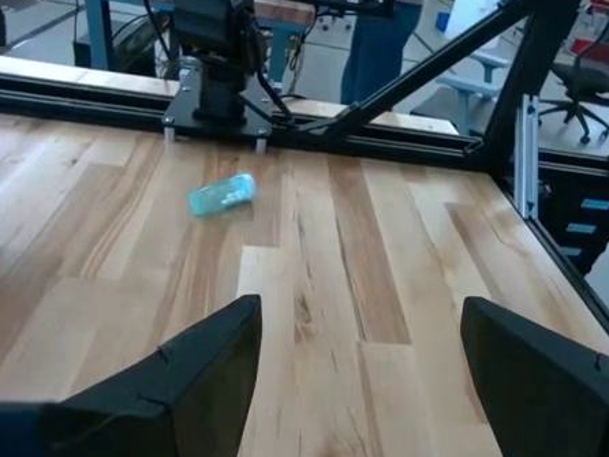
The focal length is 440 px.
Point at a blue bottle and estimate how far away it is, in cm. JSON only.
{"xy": [225, 194], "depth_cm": 41.9}
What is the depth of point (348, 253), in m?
0.406
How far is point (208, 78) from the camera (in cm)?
50.7
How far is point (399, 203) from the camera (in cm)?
49.4
